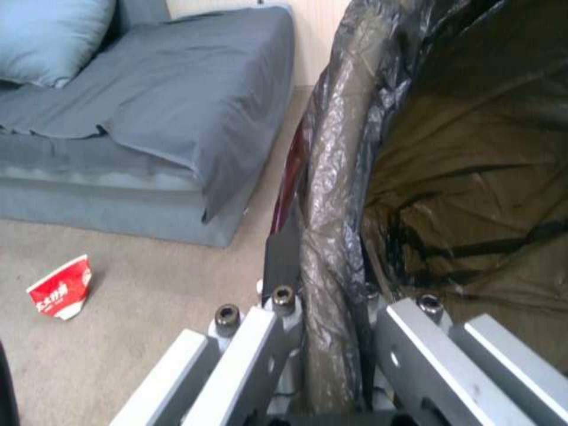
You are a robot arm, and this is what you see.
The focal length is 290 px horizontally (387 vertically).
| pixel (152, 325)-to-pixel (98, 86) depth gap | 6 inches |
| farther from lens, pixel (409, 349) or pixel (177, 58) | Pixel (177, 58) |
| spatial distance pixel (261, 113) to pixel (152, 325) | 21 inches |
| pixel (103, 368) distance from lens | 27 inches |
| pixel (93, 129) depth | 28 inches |
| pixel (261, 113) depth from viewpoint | 35 inches |
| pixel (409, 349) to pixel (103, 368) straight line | 31 inches |
